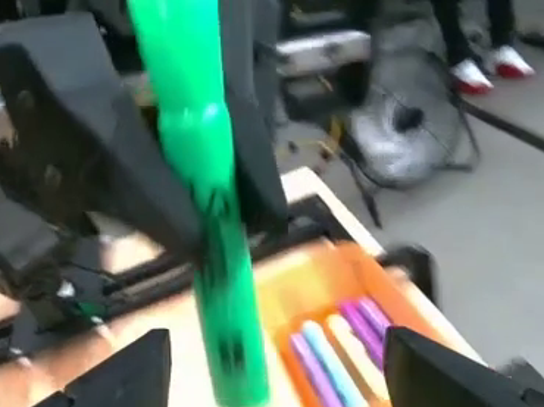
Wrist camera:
- Alignment to the green marker, two components please: lateral and vertical. Round it.
- 2 cm to the left, then 7 cm up
- Tool tip moves 50 cm along its heading. Still short of the orange bin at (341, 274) afterwards? Answer yes or no.
- no
- can u tell if the orange bin is left or right of gripper
- right
